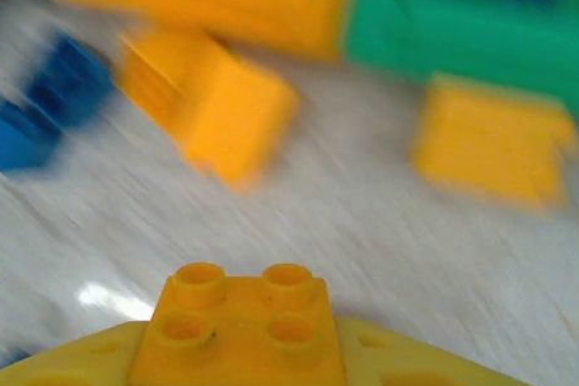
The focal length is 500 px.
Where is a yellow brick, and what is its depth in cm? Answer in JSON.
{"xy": [237, 380], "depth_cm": 6.6}
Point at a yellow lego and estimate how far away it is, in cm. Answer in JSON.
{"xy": [494, 143], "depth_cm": 15.5}
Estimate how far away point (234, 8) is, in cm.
17.0
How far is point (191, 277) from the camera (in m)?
0.090
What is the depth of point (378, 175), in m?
0.194
